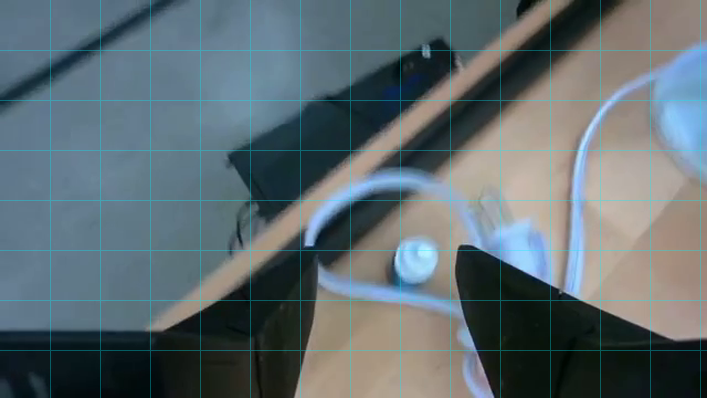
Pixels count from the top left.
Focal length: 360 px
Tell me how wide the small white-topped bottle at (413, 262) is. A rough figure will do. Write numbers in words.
Two centimetres.
